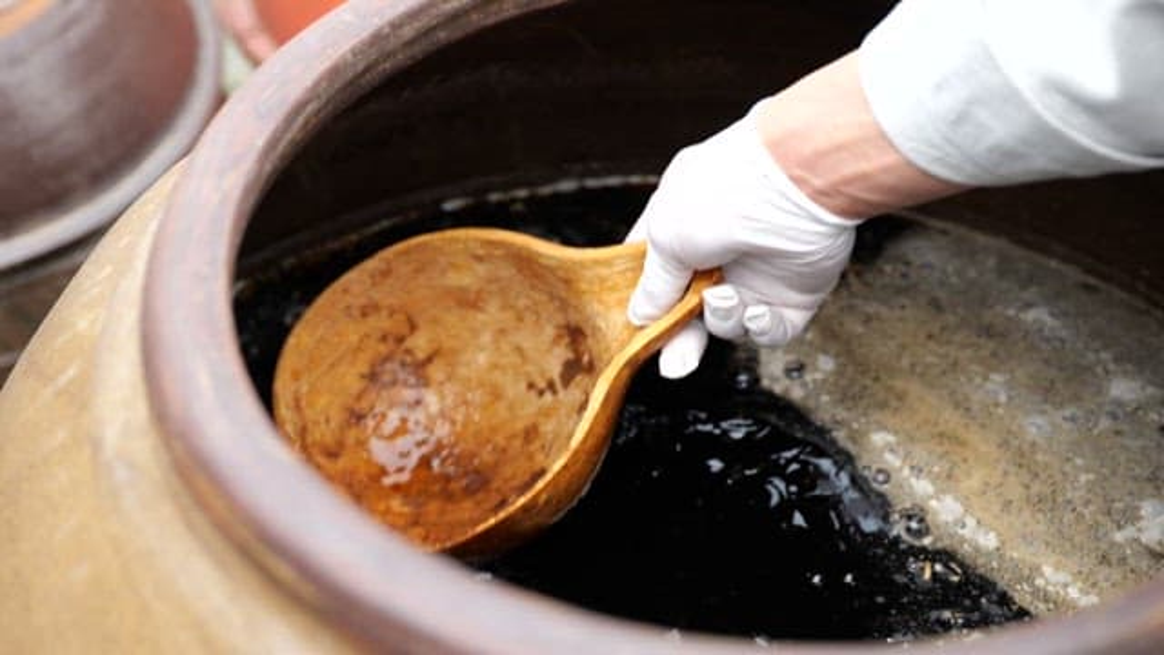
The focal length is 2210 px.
**Question:** At what distance from the camera does the wooden ladle at (468, 379) appear?
**Answer:** 1.071 m

**Question:** To grasp the white latex glove at (739, 241), what opening width is needed?
**Answer:** 0.095 m

**Question:** I want to know how far the white latex glove at (739, 241) is from the wooden ladle at (468, 379).
**Answer:** 0.167 m

**Question:** Could a parallel gripper set to 0.065 m close around the wooden ladle at (468, 379)?
**Answer:** No

**Question:** How far is the white latex glove at (739, 241) from me, looking through this camera?
**Answer:** 0.980 m

